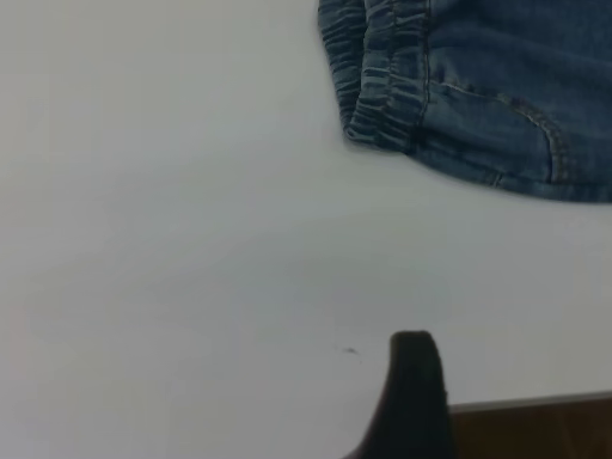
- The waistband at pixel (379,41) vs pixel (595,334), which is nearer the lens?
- pixel (595,334)
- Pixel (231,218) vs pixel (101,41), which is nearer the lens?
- pixel (231,218)
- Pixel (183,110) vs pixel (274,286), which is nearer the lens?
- pixel (274,286)
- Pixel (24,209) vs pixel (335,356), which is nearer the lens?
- pixel (335,356)
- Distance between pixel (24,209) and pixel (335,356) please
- 21.3 cm
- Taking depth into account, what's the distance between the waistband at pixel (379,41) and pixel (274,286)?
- 17.0 cm
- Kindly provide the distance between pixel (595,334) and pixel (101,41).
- 38.3 cm
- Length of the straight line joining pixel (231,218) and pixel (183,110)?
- 9.4 cm
